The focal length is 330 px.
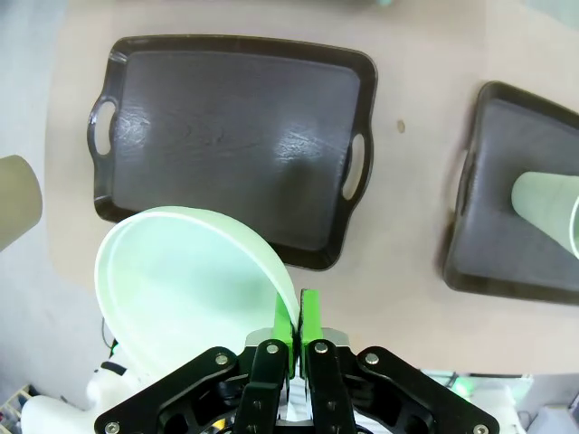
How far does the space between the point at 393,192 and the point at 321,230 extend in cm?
10.8

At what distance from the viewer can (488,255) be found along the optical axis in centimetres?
41.3

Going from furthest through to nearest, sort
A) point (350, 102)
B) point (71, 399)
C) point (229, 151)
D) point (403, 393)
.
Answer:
point (71, 399) > point (229, 151) > point (350, 102) > point (403, 393)

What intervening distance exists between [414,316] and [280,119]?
34.0 centimetres

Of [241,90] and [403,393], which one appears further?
[241,90]

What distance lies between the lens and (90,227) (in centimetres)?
50.9

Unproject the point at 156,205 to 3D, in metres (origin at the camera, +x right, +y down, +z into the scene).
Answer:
(-0.203, -0.027, 0.474)

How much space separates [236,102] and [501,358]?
23.15 inches

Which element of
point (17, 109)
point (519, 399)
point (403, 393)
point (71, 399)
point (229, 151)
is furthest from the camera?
point (71, 399)

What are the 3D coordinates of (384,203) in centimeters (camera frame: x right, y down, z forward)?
(12.4, -2.6, 42.4)

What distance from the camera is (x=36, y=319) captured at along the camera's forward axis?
1841 millimetres

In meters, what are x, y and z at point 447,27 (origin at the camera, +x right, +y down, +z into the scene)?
(0.209, -0.262, 0.350)

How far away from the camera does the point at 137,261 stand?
0.537ft

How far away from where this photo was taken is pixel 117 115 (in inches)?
17.50

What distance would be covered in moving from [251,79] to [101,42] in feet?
0.927

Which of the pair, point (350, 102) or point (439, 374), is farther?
point (439, 374)

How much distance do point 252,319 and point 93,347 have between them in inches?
85.79

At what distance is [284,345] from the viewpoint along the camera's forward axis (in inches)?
4.21

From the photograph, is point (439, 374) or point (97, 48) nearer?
point (97, 48)

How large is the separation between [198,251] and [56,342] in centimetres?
251.3

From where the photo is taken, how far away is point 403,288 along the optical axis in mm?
449

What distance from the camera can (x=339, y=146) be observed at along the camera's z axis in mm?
411

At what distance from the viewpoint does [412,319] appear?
0.458 metres
